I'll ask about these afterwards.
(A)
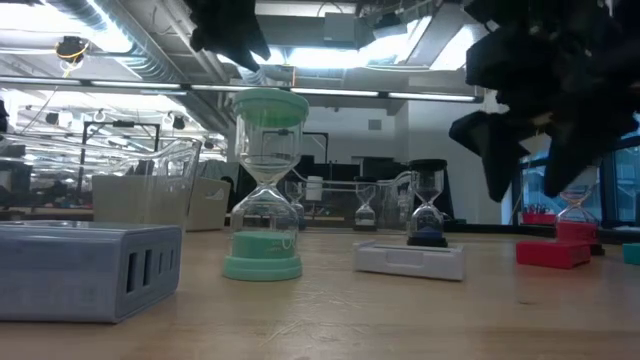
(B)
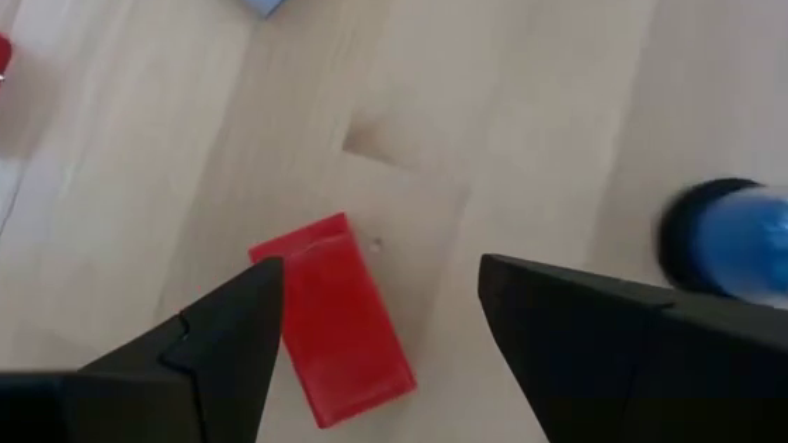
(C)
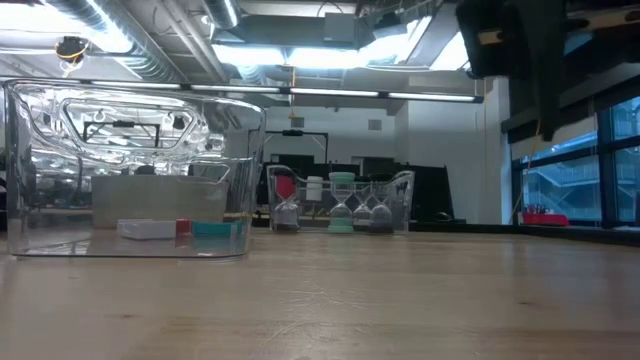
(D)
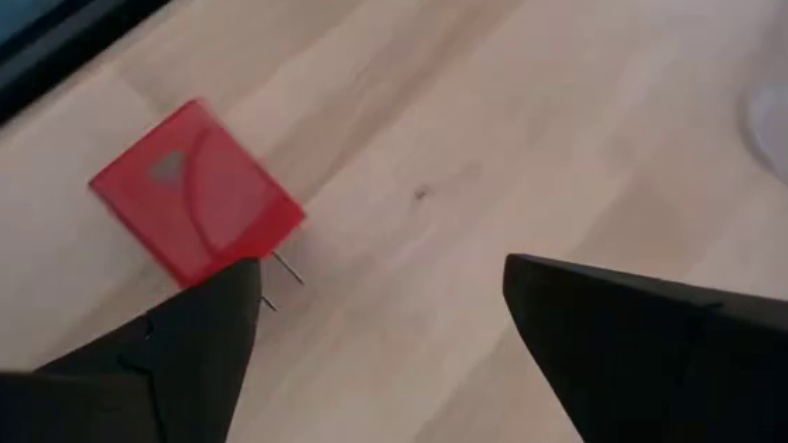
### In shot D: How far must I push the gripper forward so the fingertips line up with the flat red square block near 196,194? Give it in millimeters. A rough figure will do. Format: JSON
{"estimate_mm": 44}

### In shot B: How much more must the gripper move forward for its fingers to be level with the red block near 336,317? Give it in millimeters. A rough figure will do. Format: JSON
{"estimate_mm": 26}

